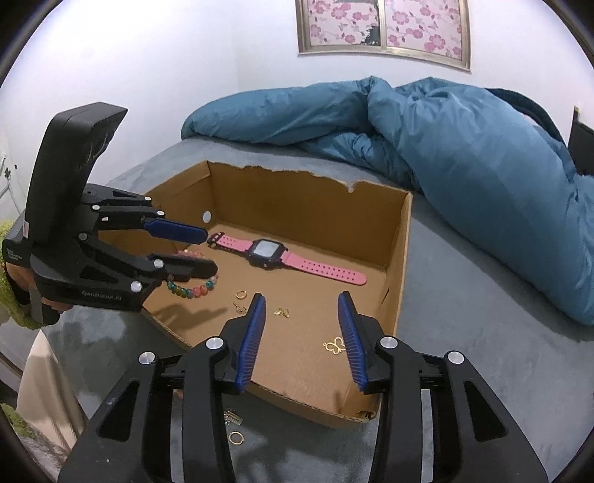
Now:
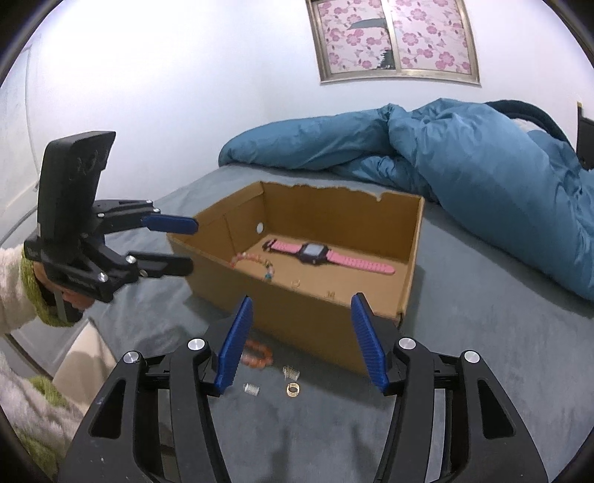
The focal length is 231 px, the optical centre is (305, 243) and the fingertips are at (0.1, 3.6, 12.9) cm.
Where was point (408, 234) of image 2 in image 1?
[388, 235]
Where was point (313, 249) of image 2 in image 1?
[265, 249]
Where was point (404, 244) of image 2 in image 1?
[382, 247]
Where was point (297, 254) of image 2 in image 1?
[245, 254]
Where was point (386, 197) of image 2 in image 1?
[361, 187]
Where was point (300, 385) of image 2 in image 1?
[243, 434]
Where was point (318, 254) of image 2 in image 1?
[271, 255]
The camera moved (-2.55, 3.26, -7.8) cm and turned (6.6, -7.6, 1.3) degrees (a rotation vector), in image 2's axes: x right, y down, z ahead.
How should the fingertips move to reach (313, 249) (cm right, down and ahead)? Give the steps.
In image 1: (265, 249)
Lens distortion: small
Without the rotation = (265, 249) rotated by (-6.6, 7.6, -1.3) degrees = (296, 276)
Parallax in y = 276 - 249 = 27 px
Pixels from centre = 276 - 243 = 33 px
Depth = (focal length · move down - pixels from centre · move ahead) / parallax = (231 · 3.26 - 33 · (-7.8)) / 27 = (753.06 - (-257.4)) / 27 = 1010.46 / 27 = 37.4 cm
Right of the camera = (x - centre x) · depth / focal length = (313 - 305) · 37.4 / 231 = 1.3 cm
Down from the camera = (y - centre y) · depth / focal length = (249 - 243) · 37.4 / 231 = 1.0 cm
Offset = (right, down, depth) - fingertips = (1.3, 1.0, 37.4) - (0.1, 3.6, 12.9) = (1.2, -2.6, 24.5) cm
Between the fingers? no
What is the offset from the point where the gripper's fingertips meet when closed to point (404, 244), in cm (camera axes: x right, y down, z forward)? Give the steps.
In image 1: (382, 247)
Lens distortion: small
Without the rotation = (382, 247) rotated by (-6.6, 7.6, -1.3) degrees = (419, 273)
Parallax in y = 273 - 244 = 29 px
Pixels from centre = 273 - 243 = 30 px
Depth = (focal length · move down - pixels from centre · move ahead) / parallax = (231 · 3.26 - 30 · (-7.8)) / 29 = (753.06 - (-234)) / 29 = 987.06 / 29 = 34.0 cm
Right of the camera ≈ 15.6 cm
Down from the camera ≈ 0.1 cm
Offset = (right, down, depth) - fingertips = (15.6, 0.1, 34.0) - (0.1, 3.6, 12.9) = (15.5, -3.5, 21.1) cm
Between the fingers? no
